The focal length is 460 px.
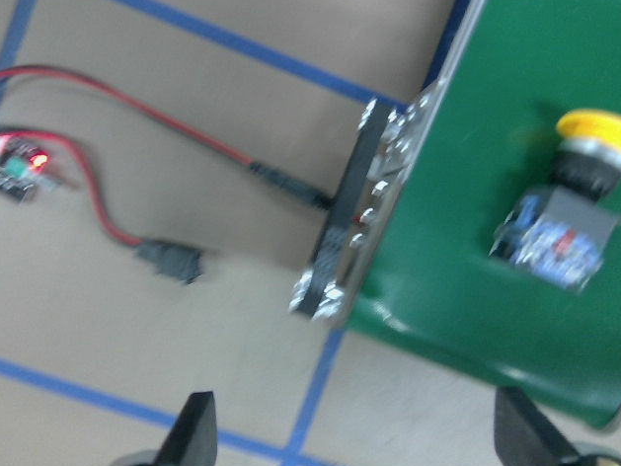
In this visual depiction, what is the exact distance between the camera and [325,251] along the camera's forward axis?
225 mm

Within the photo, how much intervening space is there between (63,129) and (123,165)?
1.59 inches

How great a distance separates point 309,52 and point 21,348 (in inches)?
10.01

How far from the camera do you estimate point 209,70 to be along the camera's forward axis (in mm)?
279

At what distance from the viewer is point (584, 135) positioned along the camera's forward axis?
20.6 cm

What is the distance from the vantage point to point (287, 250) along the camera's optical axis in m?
0.289

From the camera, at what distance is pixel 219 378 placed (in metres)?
0.292

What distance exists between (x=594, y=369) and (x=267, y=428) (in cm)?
19.3

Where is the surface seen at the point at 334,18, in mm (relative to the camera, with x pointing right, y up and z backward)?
(15, 131, -281)

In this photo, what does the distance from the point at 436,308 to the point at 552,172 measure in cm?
8.5

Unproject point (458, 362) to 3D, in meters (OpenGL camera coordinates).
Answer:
(0.074, -0.065, -0.226)

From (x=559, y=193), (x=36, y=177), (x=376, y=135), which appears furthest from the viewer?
(x=36, y=177)

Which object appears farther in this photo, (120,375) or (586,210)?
(120,375)

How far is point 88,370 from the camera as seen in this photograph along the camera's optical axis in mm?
287

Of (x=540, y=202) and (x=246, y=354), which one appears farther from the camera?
(x=246, y=354)

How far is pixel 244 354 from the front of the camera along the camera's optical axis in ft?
0.958

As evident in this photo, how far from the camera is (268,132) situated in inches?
11.15

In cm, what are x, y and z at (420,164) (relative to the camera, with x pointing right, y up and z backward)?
(5.2, 3.3, -21.8)

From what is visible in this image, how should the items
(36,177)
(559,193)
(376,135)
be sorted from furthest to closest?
(36,177) > (376,135) > (559,193)

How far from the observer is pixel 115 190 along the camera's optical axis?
0.280 m

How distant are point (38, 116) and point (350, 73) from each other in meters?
0.190

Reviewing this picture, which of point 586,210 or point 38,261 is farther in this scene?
point 38,261

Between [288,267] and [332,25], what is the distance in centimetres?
15.2
